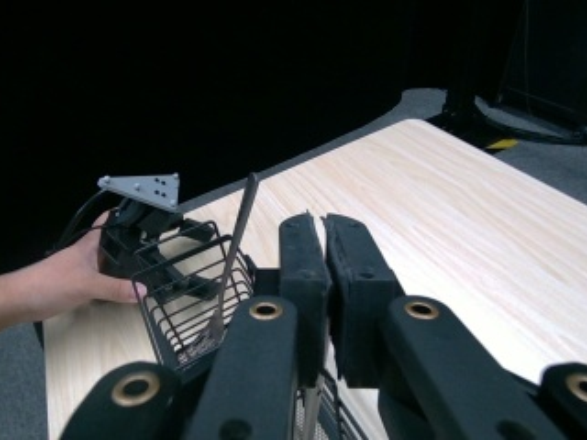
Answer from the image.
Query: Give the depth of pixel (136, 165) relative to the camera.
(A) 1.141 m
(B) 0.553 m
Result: A
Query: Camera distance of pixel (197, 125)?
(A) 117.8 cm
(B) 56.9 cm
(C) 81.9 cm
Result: A
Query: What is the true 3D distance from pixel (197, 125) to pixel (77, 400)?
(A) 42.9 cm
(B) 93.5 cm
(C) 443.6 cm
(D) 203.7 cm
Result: B
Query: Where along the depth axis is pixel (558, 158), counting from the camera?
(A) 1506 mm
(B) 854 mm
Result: A
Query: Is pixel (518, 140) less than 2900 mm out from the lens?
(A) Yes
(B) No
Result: A
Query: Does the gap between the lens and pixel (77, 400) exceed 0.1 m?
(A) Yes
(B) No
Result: A
